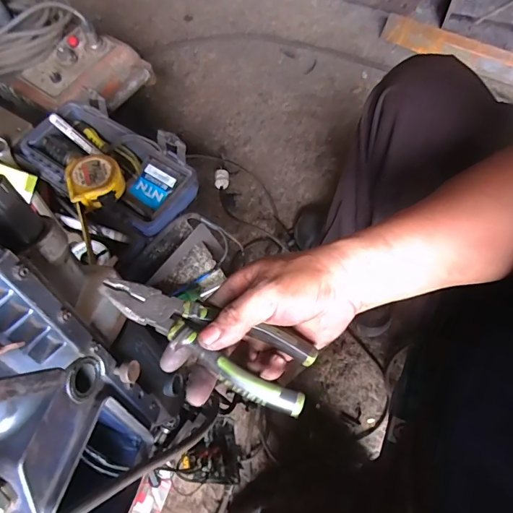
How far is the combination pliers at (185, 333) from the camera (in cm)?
30.9
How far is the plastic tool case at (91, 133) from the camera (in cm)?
60.0
